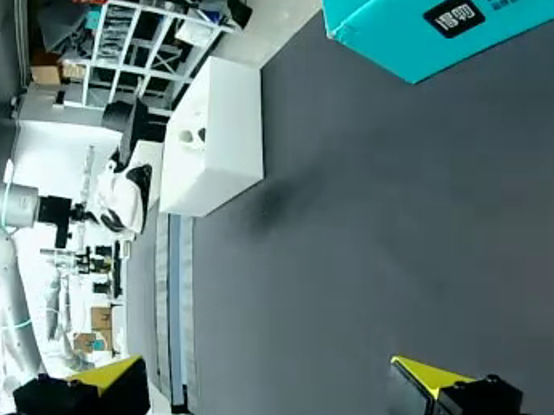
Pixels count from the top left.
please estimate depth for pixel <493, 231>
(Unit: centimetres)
approximately 30.9 cm
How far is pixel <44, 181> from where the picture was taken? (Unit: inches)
approximately 159.9 in
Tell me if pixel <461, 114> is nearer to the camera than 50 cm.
yes
